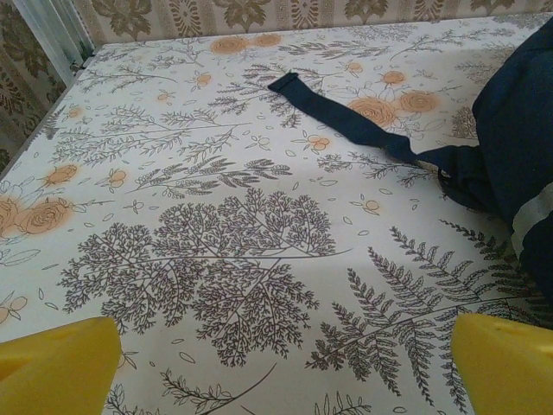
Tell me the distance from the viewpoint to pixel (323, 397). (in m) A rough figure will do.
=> The depth is 0.14 metres.
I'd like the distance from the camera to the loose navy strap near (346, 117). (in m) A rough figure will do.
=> Depth: 0.25 metres.
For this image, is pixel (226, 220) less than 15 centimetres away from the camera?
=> no
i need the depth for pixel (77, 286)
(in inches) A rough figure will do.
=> Depth: 7 inches.
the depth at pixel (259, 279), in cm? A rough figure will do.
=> Pixel (259, 279) sits about 18 centimetres away.
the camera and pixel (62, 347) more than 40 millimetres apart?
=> yes
